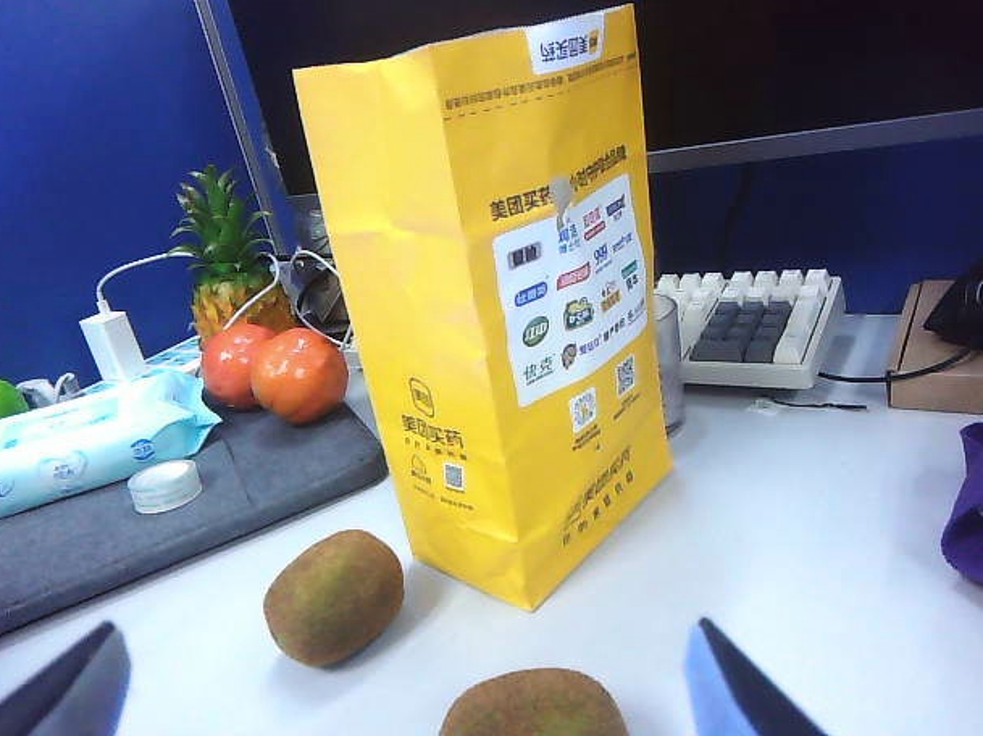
gap fingertips the kiwifruit (inches): 7.7
